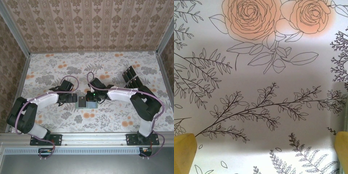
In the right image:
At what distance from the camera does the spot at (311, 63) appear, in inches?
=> Roughly 4.0 in.
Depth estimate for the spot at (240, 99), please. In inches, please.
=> The depth is 4.0 in.
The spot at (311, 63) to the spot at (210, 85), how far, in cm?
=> The distance is about 7.4 cm.
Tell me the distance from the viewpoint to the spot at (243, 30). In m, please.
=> It's roughly 0.098 m from the lens.
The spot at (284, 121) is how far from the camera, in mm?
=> I'd estimate 104 mm.
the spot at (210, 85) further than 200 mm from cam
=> No.
